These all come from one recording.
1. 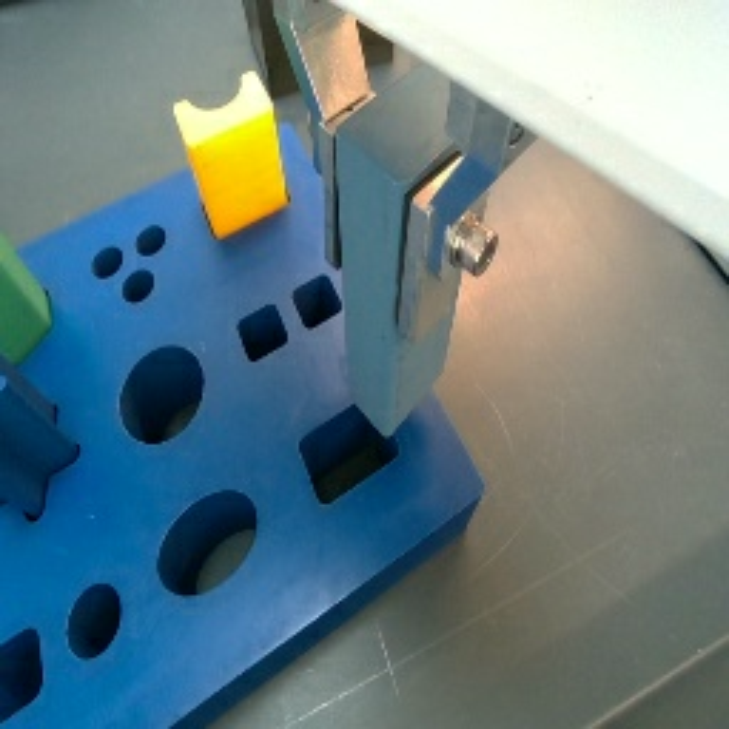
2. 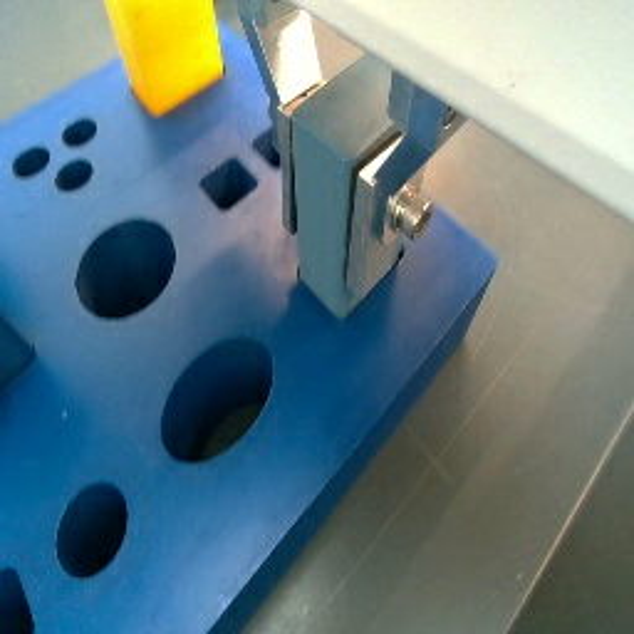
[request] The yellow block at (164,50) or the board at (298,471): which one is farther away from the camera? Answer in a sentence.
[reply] Of the yellow block at (164,50) and the board at (298,471), the one with the larger depth is the yellow block.
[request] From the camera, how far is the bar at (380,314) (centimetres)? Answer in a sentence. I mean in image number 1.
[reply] The bar at (380,314) is at a depth of 15.2 cm.
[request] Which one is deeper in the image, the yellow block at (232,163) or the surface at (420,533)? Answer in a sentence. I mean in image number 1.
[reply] When the surface at (420,533) and the yellow block at (232,163) are compared by camera distance, the farther is the yellow block at (232,163).
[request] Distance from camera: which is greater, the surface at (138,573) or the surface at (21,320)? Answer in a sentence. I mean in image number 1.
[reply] Given the surface at (138,573) and the surface at (21,320), the farther one from the lens is the surface at (21,320).
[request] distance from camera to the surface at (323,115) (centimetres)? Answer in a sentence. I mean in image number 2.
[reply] The surface at (323,115) appears at a camera distance of 12.3 cm.
